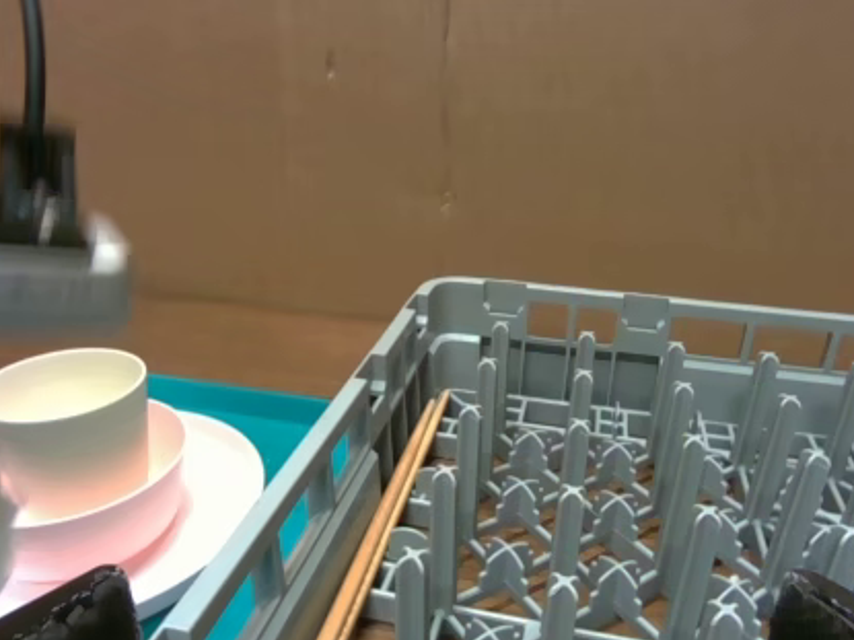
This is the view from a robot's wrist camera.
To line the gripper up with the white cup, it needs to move nineteen centimetres to the left.
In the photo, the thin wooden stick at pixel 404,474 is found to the left of the gripper.
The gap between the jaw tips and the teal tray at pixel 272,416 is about forty-one centimetres.
